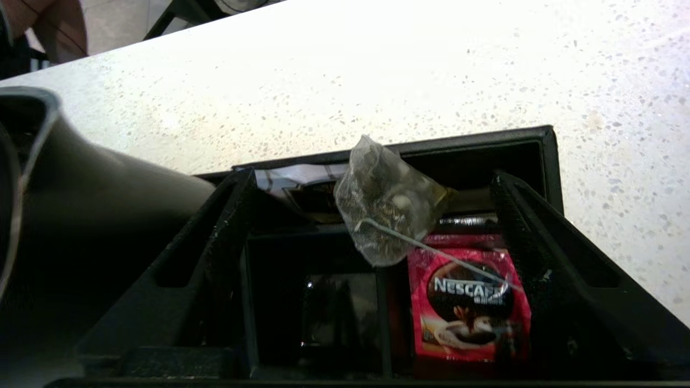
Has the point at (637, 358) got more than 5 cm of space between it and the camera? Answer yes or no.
Yes
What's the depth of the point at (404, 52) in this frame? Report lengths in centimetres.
29.5 cm
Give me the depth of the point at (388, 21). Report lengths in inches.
12.0 in
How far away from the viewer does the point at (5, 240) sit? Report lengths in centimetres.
11.2 cm
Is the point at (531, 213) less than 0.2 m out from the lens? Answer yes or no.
Yes
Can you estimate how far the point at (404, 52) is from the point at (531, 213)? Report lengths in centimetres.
23.4 cm
